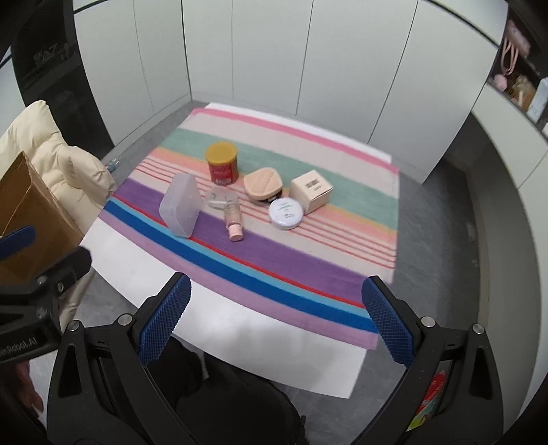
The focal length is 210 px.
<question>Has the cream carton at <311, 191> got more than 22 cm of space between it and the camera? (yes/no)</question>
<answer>yes</answer>
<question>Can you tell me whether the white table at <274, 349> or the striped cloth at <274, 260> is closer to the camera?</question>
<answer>the white table</answer>
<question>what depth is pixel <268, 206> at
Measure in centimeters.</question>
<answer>36.6 cm</answer>
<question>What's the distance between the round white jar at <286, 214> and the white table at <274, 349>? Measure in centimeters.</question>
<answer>20.7 cm</answer>
